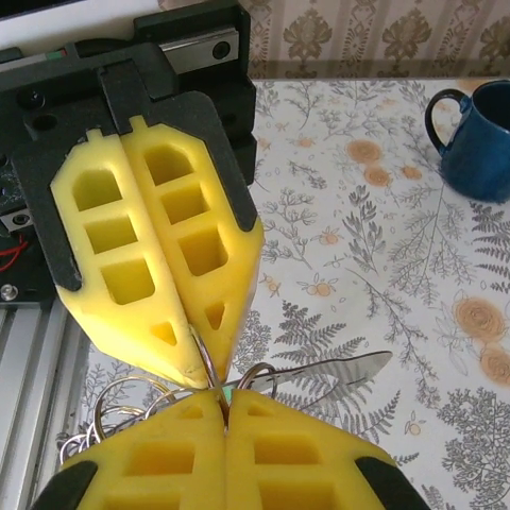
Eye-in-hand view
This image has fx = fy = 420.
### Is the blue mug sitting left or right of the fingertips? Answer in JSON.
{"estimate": "right"}

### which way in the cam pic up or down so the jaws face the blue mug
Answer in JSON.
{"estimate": "up"}

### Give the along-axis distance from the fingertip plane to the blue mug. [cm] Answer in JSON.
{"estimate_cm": 29.6}

